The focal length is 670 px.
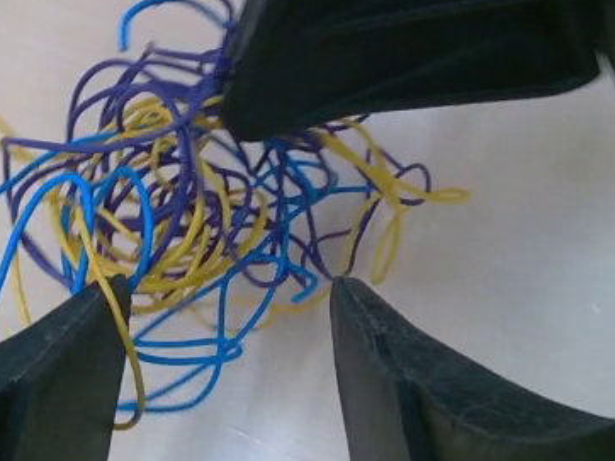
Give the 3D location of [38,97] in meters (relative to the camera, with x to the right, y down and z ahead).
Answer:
(-0.121, -0.059, 0.287)

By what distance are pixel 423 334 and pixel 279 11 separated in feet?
0.220

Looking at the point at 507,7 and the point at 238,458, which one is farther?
the point at 238,458

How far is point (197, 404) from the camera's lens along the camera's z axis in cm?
26.3

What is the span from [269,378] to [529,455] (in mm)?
201

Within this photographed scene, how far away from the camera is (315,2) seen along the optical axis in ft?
0.419

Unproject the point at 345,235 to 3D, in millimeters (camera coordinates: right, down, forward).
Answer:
(15, 2, 268)

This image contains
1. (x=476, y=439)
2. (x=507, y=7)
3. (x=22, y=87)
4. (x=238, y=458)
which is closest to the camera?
(x=476, y=439)

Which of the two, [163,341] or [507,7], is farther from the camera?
[163,341]

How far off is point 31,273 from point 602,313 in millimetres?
229

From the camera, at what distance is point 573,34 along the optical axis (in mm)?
122

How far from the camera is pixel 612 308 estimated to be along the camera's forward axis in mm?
256

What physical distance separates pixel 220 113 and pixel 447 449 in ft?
0.305

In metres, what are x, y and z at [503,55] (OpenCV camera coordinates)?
(0.039, -0.035, 0.134)

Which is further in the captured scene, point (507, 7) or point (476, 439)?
point (507, 7)

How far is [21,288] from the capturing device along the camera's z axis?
0.263m

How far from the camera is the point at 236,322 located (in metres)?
0.266

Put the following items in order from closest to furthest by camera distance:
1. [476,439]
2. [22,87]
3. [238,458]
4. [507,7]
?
[476,439], [507,7], [238,458], [22,87]

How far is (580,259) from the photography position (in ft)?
0.852

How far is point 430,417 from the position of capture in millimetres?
97

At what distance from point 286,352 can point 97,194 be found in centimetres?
12.1

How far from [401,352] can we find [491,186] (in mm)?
163

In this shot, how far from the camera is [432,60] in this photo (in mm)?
140
